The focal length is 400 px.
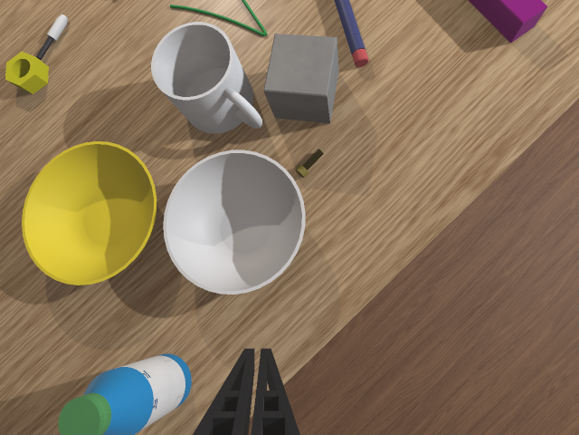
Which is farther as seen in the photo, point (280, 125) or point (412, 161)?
point (280, 125)

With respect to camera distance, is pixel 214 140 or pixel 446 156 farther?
pixel 214 140

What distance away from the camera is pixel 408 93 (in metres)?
0.406

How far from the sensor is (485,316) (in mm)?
1032

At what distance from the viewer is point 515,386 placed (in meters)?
0.991

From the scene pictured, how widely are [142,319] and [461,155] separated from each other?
35.6cm

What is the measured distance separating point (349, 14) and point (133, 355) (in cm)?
41.4

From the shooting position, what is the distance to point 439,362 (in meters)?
1.028

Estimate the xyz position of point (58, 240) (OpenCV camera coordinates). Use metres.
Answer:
(-0.242, 0.024, 0.416)

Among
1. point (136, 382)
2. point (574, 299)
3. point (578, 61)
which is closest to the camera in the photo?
point (136, 382)

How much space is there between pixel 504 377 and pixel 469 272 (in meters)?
0.269

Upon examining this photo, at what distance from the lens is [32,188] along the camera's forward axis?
0.405 m

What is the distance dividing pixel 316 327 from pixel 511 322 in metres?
0.860

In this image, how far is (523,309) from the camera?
1.022 m

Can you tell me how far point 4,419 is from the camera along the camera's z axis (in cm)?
40.4

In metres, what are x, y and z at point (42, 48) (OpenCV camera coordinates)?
(-0.296, -0.202, 0.477)

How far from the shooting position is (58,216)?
42.4 centimetres

